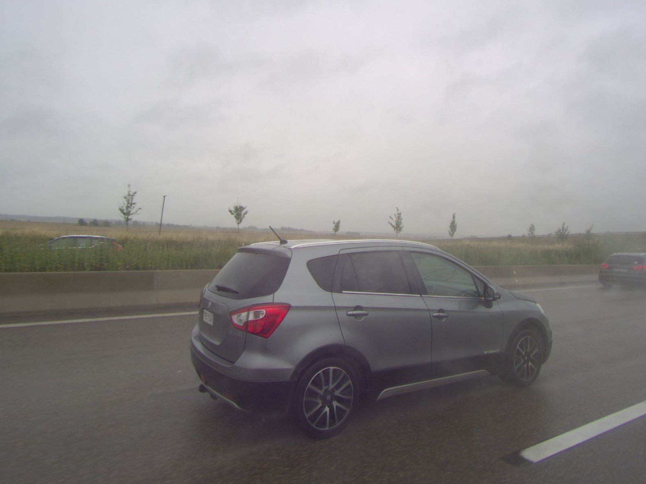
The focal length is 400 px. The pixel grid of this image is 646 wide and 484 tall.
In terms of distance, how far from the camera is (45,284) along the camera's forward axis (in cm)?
819

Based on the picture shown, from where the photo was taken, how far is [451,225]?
52.0 meters

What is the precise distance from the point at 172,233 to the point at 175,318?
3035 cm

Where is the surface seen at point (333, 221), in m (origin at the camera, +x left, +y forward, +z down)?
(-1.09, 42.37, -2.09)

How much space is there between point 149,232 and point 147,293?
2991 centimetres

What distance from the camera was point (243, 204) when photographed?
36990 mm

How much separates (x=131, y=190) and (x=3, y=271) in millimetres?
25528

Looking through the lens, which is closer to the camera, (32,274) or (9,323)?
(9,323)

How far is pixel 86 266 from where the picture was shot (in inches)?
353

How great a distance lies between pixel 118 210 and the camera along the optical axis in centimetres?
3084

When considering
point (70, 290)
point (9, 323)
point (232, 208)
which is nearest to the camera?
point (9, 323)

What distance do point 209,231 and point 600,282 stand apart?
26621mm

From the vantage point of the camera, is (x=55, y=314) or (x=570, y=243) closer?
(x=55, y=314)

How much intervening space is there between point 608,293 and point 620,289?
18.5 inches

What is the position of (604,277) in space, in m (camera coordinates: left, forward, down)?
(-10.29, 15.12, 1.24)

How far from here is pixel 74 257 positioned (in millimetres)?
8969

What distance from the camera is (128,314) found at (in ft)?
7.75

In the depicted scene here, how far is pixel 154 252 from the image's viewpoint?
10156 millimetres

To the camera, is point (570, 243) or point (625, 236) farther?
point (625, 236)

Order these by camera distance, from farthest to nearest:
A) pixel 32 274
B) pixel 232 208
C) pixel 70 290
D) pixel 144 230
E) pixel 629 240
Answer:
pixel 232 208 > pixel 144 230 > pixel 629 240 > pixel 70 290 > pixel 32 274

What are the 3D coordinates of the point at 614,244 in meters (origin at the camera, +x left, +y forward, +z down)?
(-16.16, 22.99, 0.14)

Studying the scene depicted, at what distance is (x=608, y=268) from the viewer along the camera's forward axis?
15.0 metres

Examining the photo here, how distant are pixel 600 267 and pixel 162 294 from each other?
16.9 metres
